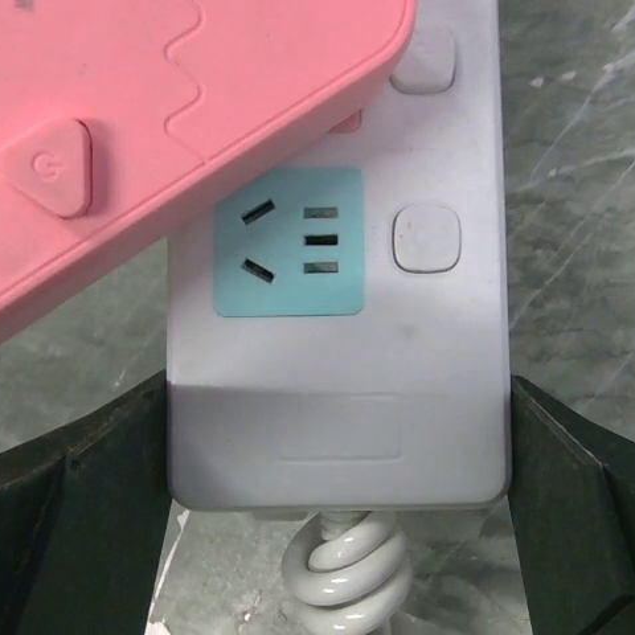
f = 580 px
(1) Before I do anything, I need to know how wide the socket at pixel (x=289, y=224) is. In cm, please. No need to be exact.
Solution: around 3 cm
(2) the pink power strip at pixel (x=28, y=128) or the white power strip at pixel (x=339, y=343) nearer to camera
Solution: the pink power strip
